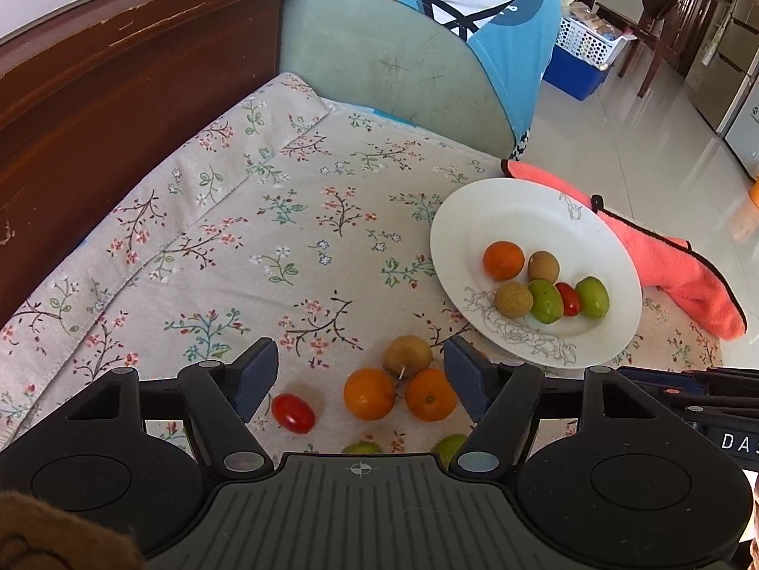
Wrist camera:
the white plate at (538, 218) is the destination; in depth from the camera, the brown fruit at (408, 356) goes farther
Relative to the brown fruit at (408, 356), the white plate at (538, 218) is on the right in the image.
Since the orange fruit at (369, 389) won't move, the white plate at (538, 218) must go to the left in the image to meet it.
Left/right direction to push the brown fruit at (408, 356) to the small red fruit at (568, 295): right.
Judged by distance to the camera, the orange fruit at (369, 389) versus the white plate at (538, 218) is closer.
